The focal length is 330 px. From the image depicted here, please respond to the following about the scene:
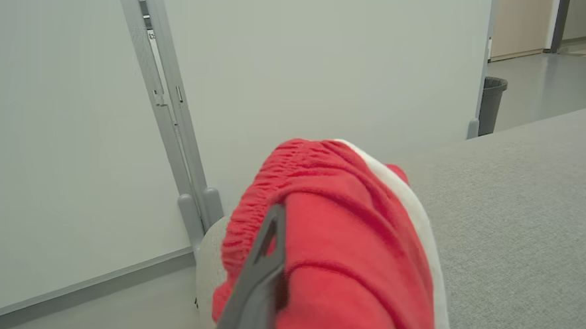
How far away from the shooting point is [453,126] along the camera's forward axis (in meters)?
1.153

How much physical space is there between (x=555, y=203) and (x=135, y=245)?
34.02 inches

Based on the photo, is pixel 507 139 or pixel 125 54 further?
pixel 125 54

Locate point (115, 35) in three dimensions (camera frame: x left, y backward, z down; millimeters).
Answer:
(368, -675, -268)

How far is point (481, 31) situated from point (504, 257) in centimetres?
96.5

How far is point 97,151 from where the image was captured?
723mm

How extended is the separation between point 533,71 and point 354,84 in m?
2.739

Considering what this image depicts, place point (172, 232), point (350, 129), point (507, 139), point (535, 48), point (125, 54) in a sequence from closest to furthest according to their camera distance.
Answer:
1. point (507, 139)
2. point (125, 54)
3. point (172, 232)
4. point (350, 129)
5. point (535, 48)

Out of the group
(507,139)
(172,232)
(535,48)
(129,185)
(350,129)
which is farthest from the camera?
(535,48)

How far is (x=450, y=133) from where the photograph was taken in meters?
1.156

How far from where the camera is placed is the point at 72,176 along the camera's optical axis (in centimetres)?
71.4

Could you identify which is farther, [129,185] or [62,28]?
[129,185]

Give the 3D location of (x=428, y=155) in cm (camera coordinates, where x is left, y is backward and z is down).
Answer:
(-23.6, -57.9, -1.5)

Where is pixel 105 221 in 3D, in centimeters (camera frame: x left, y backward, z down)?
(46.4, -77.4, 14.0)

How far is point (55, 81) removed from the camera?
65.1 cm

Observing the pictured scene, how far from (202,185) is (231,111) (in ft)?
0.679

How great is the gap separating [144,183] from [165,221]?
121 mm

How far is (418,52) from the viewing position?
992 millimetres

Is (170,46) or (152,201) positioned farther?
(152,201)

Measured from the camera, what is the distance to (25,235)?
705mm

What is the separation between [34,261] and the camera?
729 millimetres

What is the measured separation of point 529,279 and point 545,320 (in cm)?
4.8

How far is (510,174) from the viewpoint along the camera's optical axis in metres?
0.485
